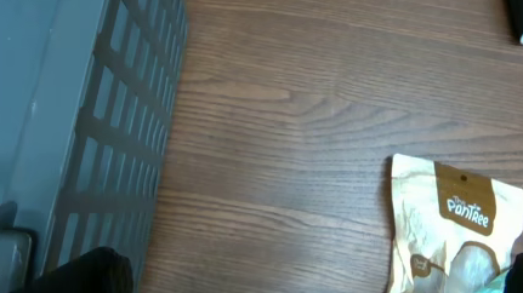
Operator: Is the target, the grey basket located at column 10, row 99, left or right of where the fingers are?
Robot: left
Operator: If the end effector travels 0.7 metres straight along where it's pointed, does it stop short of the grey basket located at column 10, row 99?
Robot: nope
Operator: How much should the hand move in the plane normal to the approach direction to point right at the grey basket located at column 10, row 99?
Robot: left: 0.295 metres, down: 0.066 metres
